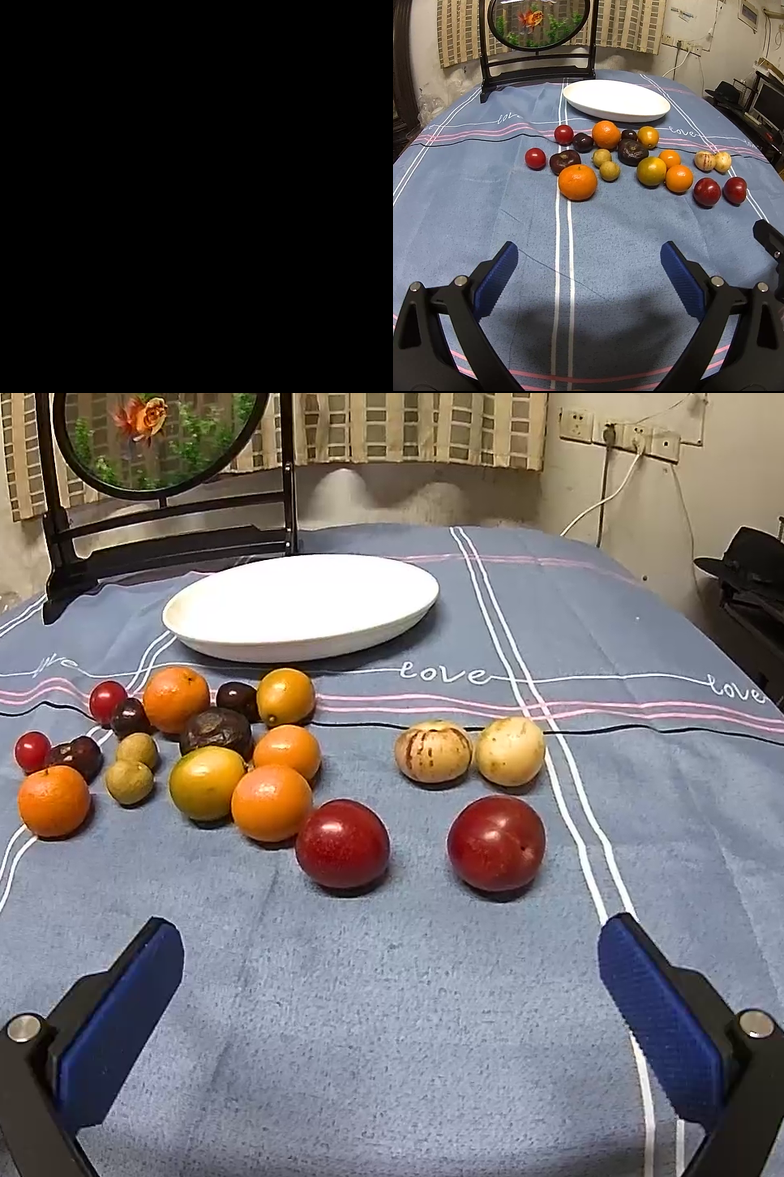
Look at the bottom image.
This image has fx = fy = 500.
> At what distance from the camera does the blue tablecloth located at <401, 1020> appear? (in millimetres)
167 mm
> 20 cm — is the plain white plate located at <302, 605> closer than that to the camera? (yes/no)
No
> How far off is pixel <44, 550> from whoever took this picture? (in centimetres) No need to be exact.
111 cm
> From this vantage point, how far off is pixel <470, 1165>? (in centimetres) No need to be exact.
12 cm
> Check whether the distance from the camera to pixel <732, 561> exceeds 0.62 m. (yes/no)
Yes
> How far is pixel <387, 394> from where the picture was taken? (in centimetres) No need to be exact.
85 cm
